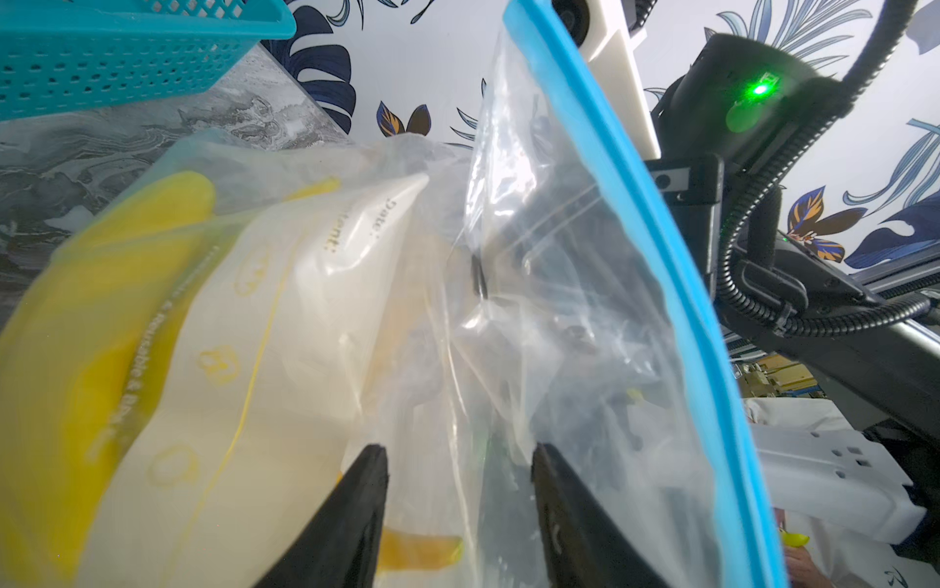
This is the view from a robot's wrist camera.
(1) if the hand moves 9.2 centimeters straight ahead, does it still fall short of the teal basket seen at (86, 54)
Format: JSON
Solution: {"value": true}
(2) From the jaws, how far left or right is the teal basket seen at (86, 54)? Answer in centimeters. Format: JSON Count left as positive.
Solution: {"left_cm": 22.0}
